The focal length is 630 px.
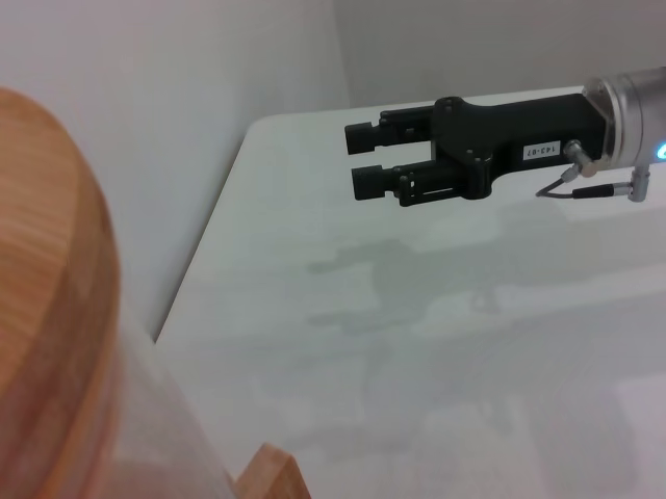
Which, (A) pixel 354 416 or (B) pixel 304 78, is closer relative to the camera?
(A) pixel 354 416

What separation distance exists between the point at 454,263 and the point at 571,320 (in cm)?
9.4

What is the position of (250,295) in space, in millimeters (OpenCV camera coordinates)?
(-59, 34, 492)

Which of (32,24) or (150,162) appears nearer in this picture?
(32,24)

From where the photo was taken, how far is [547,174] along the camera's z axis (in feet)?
1.756

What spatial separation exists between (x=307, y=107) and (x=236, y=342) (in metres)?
0.493

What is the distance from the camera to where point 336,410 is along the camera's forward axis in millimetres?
403

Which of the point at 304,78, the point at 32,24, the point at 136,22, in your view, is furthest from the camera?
the point at 304,78

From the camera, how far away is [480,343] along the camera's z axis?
42.1 cm

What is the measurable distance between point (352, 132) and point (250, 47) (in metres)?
0.343

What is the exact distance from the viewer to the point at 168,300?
511 millimetres

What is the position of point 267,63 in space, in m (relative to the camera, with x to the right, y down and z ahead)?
(-0.067, -0.218, 0.735)

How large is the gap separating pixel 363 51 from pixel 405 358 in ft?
2.276

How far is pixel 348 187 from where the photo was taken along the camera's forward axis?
570 mm

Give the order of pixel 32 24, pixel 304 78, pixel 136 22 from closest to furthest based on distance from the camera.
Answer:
pixel 32 24
pixel 136 22
pixel 304 78

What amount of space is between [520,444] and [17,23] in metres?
0.365

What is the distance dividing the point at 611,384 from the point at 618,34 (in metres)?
0.716

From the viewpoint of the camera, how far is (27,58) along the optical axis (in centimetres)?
35.7

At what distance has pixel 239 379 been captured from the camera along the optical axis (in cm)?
43.4

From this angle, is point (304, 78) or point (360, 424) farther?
point (304, 78)

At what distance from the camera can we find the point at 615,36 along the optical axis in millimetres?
927

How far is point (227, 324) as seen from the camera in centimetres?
47.4

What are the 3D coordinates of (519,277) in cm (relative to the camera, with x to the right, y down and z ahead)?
(14.0, 1.8, 45.8)
